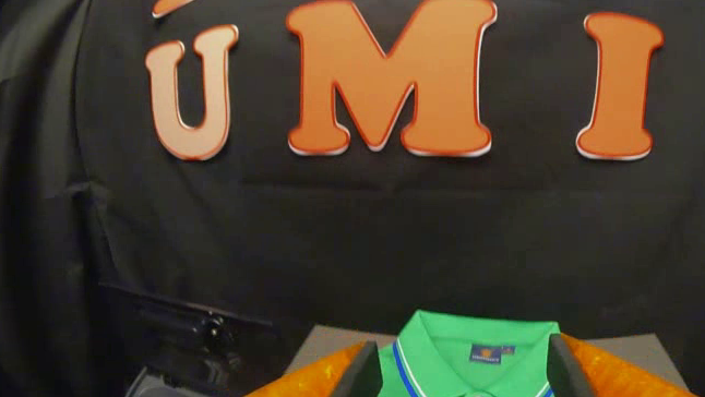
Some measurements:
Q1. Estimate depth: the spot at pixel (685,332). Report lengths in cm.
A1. 56.7 cm

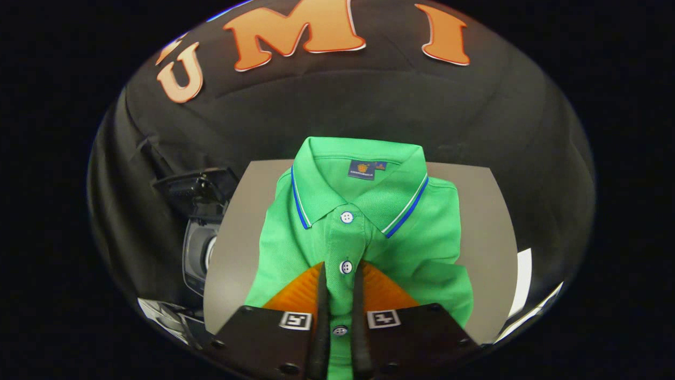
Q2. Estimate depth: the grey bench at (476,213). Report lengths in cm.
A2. 15.8 cm

